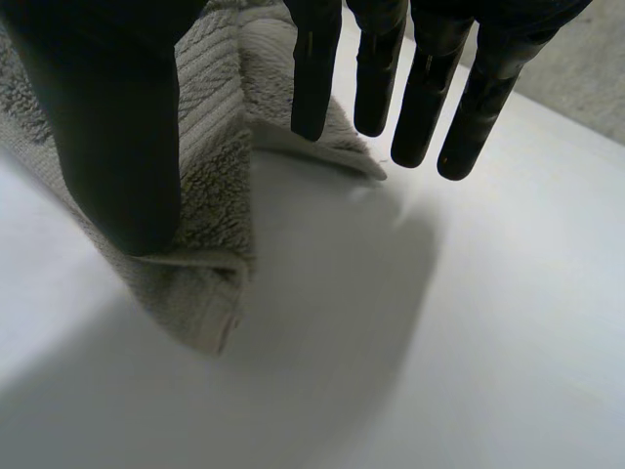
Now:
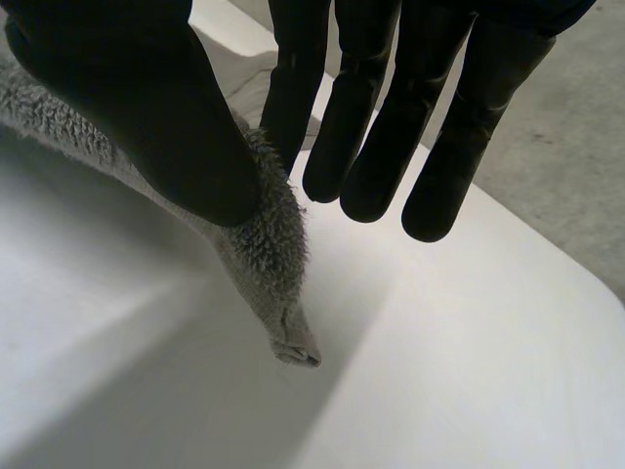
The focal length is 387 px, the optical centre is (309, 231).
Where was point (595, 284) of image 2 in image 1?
out of view
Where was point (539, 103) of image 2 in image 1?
out of view
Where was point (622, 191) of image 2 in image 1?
out of view
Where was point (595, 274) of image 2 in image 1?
out of view
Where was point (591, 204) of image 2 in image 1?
out of view
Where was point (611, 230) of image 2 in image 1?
out of view
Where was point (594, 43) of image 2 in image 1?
out of view
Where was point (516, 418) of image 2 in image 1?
out of view
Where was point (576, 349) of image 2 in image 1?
out of view
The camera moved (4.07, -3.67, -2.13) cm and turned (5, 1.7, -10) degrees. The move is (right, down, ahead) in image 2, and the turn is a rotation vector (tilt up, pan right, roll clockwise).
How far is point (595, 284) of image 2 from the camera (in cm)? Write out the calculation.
Match in image 1: out of view, so can't triangulate
Depth ≈ 54.0 cm
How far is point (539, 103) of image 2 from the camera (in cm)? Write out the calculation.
Match in image 1: out of view, so can't triangulate
Depth ≈ 54.0 cm
